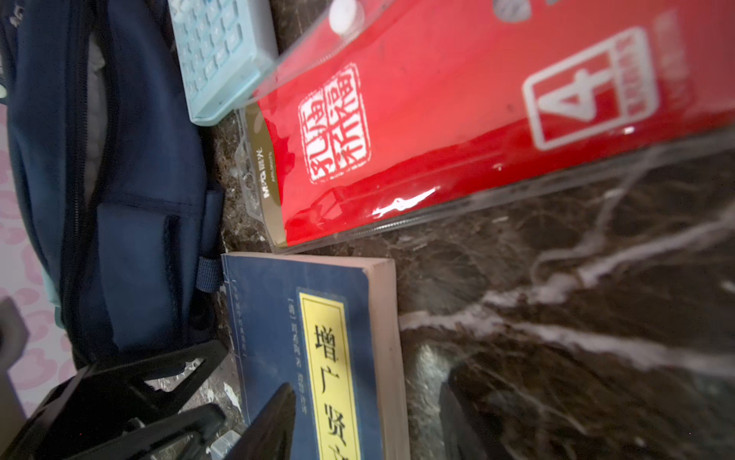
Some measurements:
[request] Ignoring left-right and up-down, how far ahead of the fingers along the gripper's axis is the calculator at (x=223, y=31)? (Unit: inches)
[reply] 3.7 in
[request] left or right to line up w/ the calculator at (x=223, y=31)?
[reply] left
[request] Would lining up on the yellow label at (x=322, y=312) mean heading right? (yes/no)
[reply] no
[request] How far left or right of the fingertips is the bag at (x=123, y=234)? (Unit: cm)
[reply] 14.4 cm to the left
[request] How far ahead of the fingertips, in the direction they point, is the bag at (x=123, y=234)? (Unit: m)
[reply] 0.078 m
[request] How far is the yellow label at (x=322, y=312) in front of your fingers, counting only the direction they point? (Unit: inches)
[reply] 1.0 in
